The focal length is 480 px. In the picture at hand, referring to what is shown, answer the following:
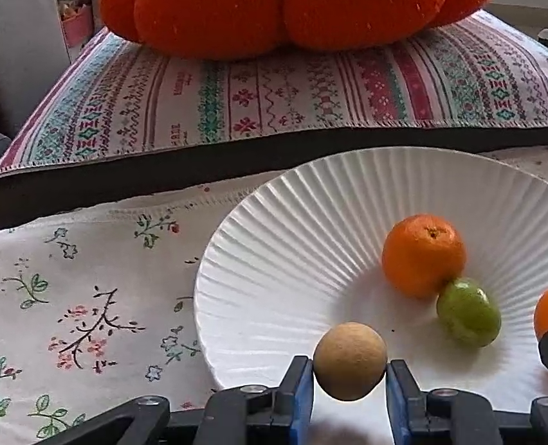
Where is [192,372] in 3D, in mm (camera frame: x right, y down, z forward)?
(-40, 70, 217)

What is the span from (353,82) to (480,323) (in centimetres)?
21.0

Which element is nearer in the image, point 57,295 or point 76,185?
point 57,295

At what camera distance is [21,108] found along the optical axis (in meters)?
0.473

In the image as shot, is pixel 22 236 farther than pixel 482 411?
Yes

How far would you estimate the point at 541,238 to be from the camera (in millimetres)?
230

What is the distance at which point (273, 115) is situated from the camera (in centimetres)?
32.8

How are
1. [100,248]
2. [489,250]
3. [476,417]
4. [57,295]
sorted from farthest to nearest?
[100,248]
[57,295]
[489,250]
[476,417]

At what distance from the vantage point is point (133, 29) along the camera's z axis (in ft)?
1.242

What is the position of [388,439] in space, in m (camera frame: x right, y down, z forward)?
(0.040, 0.079, 0.158)

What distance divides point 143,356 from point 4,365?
84 millimetres

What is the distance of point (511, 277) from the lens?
227 millimetres

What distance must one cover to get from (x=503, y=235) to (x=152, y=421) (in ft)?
0.715

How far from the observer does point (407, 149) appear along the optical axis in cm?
28.0

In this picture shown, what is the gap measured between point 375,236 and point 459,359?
0.271ft

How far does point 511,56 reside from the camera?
1.157ft

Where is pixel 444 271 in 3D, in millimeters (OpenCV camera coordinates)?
(79, 23, 214)

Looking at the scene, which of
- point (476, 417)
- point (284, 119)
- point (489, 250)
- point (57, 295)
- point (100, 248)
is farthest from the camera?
point (284, 119)

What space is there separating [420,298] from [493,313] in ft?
0.136

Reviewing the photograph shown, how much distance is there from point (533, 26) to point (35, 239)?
6.741 feet

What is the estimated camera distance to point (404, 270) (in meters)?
0.219

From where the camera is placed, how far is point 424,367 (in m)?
0.202

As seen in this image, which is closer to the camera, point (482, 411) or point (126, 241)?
point (482, 411)
